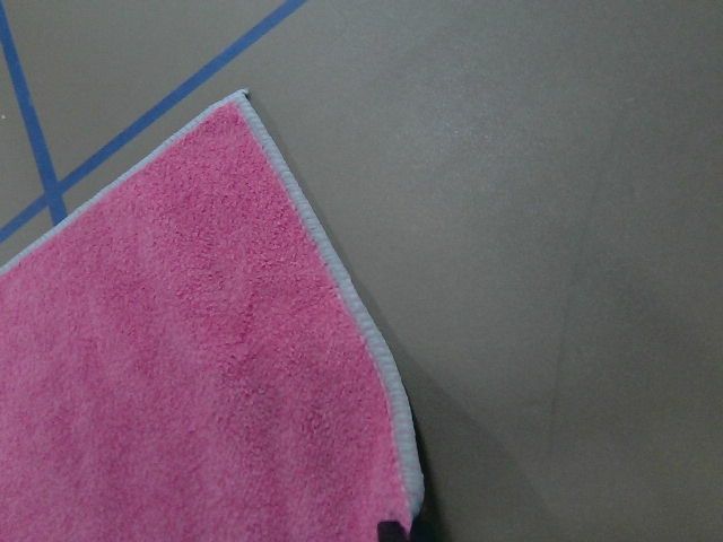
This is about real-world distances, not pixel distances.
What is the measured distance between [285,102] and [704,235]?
189 millimetres

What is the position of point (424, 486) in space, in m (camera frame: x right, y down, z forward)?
(0.021, 0.073, 0.175)

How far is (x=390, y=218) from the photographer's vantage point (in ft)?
0.71

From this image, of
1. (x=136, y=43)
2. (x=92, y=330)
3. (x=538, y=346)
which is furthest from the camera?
(x=136, y=43)

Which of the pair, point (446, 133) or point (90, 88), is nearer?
point (446, 133)

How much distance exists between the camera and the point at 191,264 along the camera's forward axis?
0.23 meters

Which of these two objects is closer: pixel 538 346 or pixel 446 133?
pixel 538 346

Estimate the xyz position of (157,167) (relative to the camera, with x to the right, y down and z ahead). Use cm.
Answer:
(-10.6, -5.3, 27.0)

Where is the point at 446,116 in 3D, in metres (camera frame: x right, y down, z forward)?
(0.036, -0.065, 0.223)

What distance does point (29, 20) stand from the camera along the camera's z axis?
1.233 feet

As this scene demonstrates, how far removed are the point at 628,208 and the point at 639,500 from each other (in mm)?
96

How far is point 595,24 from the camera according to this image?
0.21 metres

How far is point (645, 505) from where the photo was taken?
0.503 feet

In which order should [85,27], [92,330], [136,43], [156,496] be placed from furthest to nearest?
[85,27], [136,43], [92,330], [156,496]

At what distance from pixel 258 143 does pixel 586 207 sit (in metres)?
0.15

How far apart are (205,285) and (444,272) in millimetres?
105

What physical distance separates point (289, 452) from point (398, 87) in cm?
16.3

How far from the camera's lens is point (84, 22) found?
0.35 metres

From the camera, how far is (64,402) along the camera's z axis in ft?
0.77

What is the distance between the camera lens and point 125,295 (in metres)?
0.24

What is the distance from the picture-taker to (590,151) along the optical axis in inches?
7.70

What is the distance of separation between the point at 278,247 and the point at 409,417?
9.1 cm

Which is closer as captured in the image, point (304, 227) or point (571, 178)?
point (571, 178)
